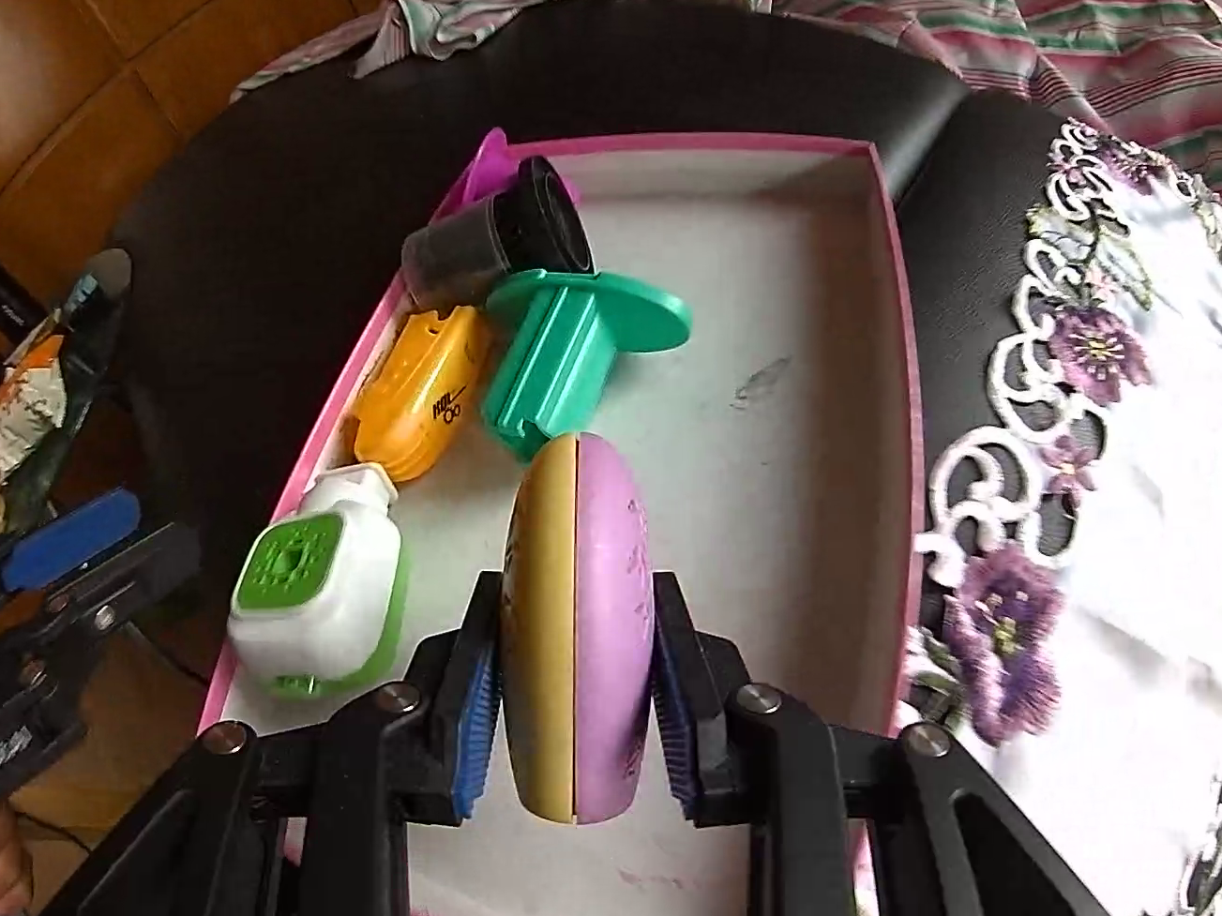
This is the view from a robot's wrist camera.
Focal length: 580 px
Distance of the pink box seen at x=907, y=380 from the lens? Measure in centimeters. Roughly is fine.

14 cm

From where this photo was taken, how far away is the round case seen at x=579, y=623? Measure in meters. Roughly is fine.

0.09 m

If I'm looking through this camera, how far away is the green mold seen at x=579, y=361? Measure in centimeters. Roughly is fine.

18 cm

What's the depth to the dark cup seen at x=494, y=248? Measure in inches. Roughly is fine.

8 in

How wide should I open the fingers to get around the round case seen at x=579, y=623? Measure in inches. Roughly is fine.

1 in

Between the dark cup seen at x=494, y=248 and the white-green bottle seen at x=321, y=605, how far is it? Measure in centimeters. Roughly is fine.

13 cm

